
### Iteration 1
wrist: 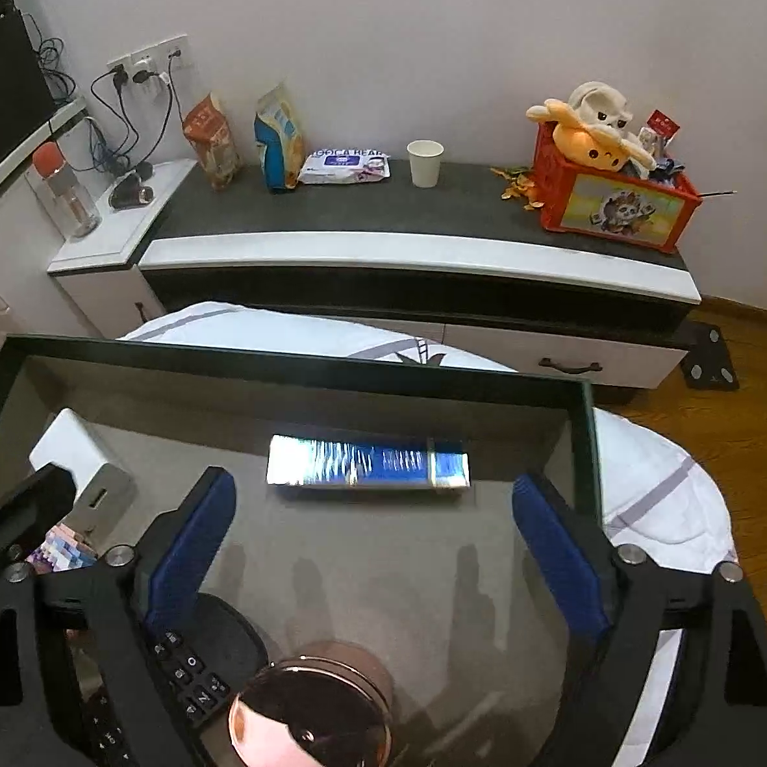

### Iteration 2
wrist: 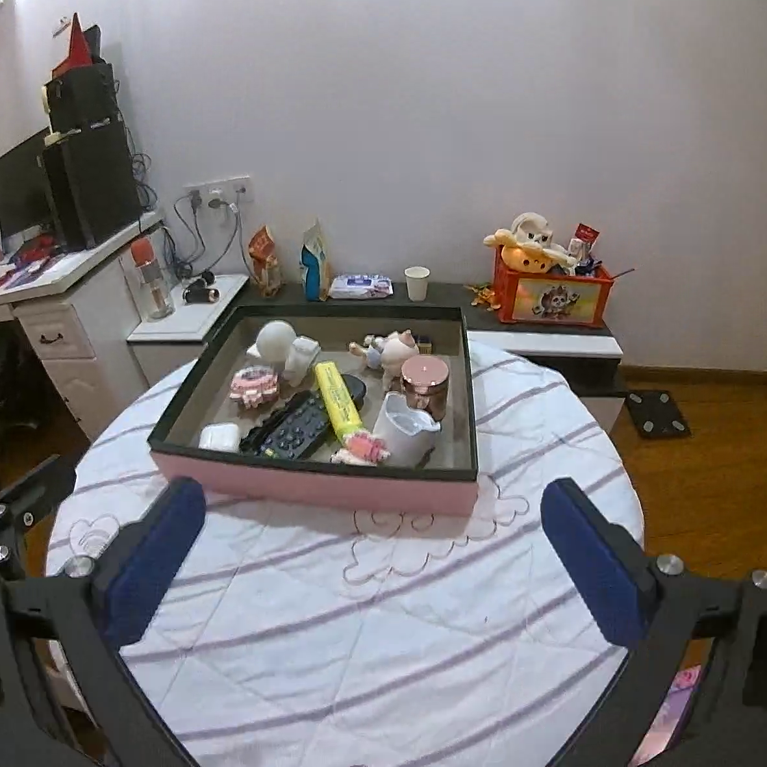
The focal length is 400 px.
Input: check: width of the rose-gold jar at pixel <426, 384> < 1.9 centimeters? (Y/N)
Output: N
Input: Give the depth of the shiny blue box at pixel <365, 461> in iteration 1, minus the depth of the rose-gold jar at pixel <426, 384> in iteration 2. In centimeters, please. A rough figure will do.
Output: -20
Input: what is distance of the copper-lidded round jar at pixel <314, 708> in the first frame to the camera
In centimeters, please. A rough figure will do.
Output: 8
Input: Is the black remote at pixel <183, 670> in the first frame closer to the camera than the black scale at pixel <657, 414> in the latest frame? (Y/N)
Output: Y
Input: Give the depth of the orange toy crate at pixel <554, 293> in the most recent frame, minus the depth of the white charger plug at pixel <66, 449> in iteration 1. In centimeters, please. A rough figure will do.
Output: 87
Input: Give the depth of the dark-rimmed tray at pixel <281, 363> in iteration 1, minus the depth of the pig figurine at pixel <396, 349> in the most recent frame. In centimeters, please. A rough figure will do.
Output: -26
